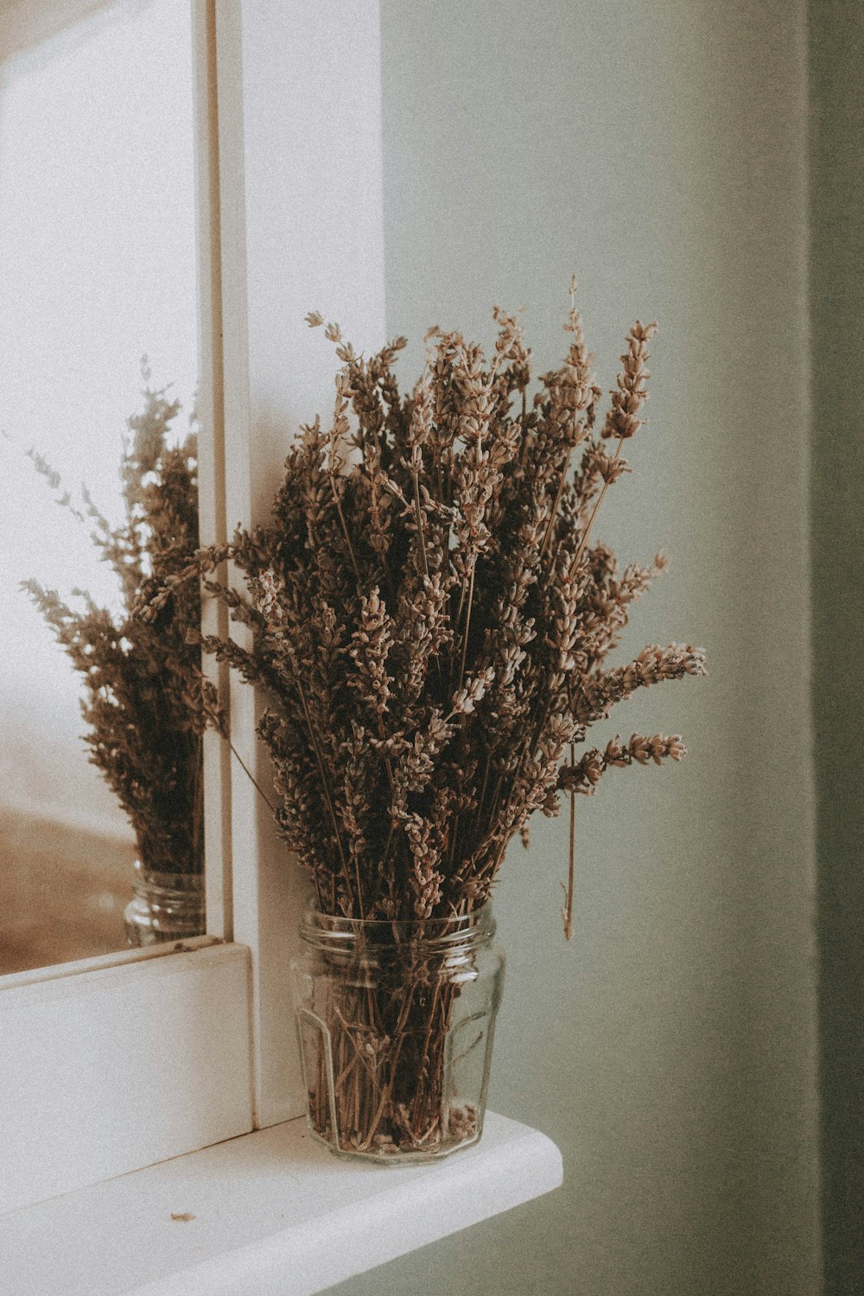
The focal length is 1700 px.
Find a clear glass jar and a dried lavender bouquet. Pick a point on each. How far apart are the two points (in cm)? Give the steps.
Clear glass jar: pixel (398, 1031), depth: about 68.5 cm
Dried lavender bouquet: pixel (439, 658), depth: about 69.4 cm
Gap across the image: about 15.1 cm
Depth gap = 69.4 - 68.5 = 0.9 cm
Distance = sqrt(gap across the image^2 + depth gap^2) = sqrt(15.1^2 + 0.9^2) = 15.1 cm
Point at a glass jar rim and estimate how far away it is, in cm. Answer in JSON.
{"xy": [397, 925], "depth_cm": 68.4}
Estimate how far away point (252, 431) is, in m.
0.739
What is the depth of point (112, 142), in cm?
72.4
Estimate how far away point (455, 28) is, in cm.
83.7
